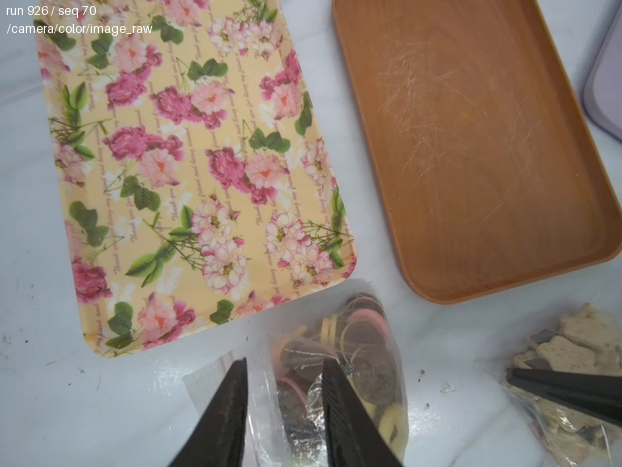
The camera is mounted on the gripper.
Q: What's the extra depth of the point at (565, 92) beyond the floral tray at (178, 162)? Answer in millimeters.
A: 73 millimetres
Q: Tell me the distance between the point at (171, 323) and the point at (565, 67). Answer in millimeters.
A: 452 millimetres
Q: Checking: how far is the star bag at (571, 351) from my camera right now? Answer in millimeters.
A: 216 millimetres
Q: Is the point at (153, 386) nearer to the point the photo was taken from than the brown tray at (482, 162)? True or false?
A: true
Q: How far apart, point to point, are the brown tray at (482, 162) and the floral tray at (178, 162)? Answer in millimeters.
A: 277 millimetres
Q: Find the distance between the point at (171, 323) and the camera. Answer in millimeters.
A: 194 millimetres
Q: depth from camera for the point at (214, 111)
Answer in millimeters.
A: 223 millimetres
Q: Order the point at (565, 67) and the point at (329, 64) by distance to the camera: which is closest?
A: the point at (329, 64)
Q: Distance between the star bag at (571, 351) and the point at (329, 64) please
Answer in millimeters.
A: 295 millimetres
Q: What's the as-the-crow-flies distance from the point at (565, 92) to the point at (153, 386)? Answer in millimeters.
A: 452 millimetres
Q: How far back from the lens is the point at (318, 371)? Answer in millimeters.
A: 161 millimetres
